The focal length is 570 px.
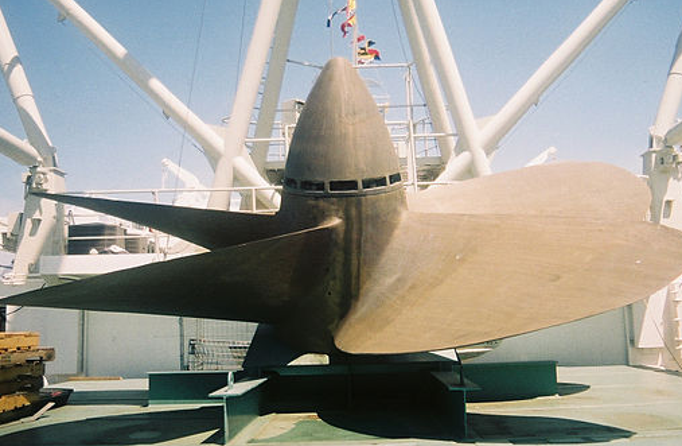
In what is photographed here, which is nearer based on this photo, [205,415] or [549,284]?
[549,284]

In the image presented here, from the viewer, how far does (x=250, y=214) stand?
10.3 metres

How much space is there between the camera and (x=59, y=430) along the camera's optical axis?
38.2 feet

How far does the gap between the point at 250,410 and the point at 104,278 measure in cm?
427

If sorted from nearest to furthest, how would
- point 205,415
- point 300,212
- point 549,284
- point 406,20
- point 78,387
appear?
point 549,284
point 300,212
point 205,415
point 78,387
point 406,20

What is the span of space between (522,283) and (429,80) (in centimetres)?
1634

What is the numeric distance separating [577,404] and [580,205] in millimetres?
4789

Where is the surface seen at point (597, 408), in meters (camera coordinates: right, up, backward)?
(5.54, -3.99, -12.37)

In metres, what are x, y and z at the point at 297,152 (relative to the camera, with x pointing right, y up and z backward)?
(-0.74, 1.20, -9.79)

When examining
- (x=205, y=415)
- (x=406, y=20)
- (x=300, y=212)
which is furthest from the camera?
(x=406, y=20)

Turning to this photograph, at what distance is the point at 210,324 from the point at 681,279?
1646cm

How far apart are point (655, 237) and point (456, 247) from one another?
3.14 metres

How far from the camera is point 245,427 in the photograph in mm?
10868

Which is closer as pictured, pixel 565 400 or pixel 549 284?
pixel 549 284

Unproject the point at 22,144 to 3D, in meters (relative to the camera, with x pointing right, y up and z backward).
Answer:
(-10.71, 2.63, -19.43)

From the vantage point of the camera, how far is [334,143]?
948cm

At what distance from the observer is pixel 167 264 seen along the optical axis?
8.68 m

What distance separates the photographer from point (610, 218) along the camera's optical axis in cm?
994

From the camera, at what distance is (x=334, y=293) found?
33.4ft

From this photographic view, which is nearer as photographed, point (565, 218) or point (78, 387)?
point (565, 218)

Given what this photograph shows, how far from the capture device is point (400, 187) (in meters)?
10.2

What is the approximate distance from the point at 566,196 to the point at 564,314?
4.56 meters

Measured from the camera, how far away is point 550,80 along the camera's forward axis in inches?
761
